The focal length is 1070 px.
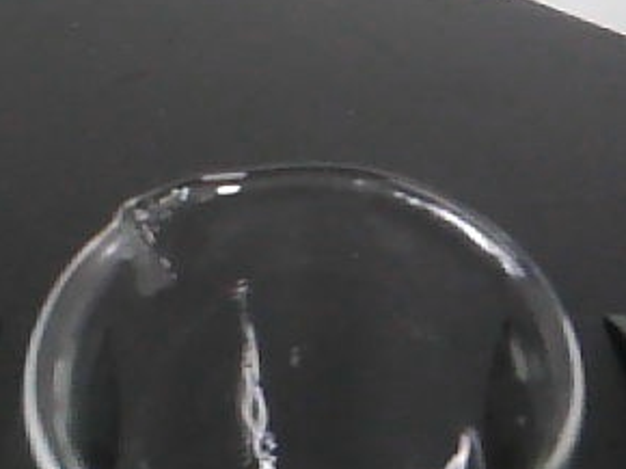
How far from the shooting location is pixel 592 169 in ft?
1.66

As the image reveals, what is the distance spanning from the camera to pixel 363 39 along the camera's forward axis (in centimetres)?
60.8

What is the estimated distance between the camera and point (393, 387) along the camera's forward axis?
0.427 feet

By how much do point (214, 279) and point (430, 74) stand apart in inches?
18.45

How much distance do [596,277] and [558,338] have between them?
13.18 inches

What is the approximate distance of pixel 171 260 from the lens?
0.12m

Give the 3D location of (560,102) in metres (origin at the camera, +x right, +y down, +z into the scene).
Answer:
(0.131, -0.070, 0.566)

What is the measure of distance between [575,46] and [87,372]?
1.874 feet

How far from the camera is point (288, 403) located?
0.438ft

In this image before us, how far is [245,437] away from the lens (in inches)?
5.28

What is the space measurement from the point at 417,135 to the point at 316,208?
39.8cm

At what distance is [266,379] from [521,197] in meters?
0.36

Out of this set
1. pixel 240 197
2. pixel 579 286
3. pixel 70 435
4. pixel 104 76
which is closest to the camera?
pixel 70 435

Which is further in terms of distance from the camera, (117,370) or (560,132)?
(560,132)

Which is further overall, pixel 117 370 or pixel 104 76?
pixel 104 76

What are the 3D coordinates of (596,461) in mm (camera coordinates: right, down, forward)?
(25, 20, 97)

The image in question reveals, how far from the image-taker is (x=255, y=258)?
12.5 cm

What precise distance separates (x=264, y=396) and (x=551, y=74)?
1.623 feet

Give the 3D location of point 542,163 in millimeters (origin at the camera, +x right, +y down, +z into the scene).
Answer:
(109, -34, 506)

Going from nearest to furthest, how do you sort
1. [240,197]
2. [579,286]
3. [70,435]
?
[70,435]
[240,197]
[579,286]

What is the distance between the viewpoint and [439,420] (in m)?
0.13

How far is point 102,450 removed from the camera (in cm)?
11.0

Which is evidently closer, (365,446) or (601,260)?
(365,446)
